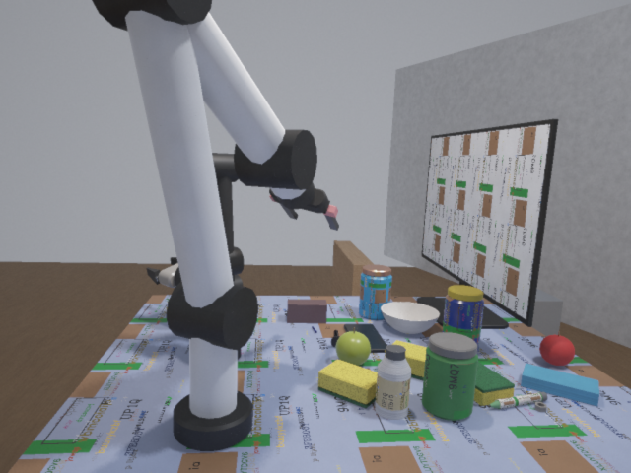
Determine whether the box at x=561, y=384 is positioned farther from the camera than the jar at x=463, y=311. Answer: No.
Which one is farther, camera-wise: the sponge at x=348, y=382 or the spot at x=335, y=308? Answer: The spot at x=335, y=308 is farther.
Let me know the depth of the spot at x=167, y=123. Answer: Looks like 47.0 centimetres.
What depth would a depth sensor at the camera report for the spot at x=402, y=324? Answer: It's about 97.5 centimetres away.
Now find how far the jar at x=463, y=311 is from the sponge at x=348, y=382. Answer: Somewhere around 30.9 centimetres.
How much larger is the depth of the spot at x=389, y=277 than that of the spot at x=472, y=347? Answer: About 41.4 centimetres further away.
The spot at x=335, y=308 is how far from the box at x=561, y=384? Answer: They're about 54.4 centimetres apart.
